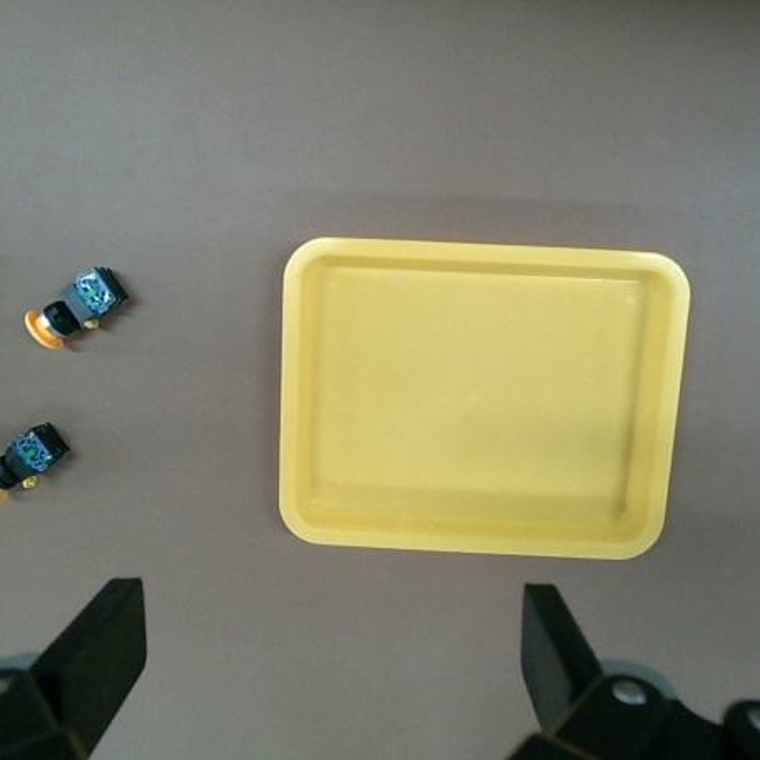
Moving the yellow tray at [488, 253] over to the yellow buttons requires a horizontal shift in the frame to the left.
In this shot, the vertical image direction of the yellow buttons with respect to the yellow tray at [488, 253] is down.
